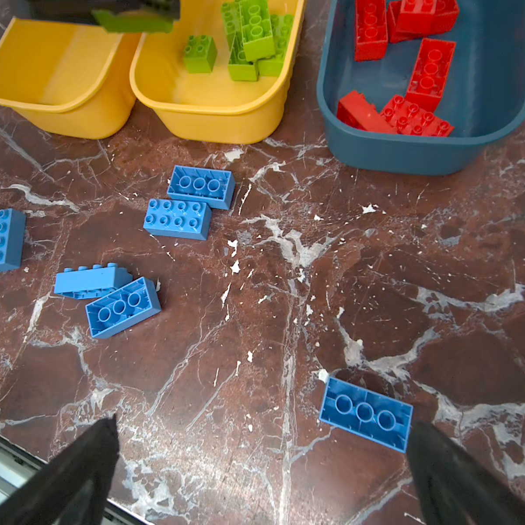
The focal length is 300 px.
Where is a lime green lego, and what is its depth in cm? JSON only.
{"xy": [201, 48], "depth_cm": 35.4}
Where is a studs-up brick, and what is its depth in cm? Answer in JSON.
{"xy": [2, 241], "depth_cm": 33.0}
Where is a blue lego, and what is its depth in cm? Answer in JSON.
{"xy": [364, 412], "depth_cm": 23.1}
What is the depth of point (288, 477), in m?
0.243
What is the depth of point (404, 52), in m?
0.326
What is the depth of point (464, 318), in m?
0.252
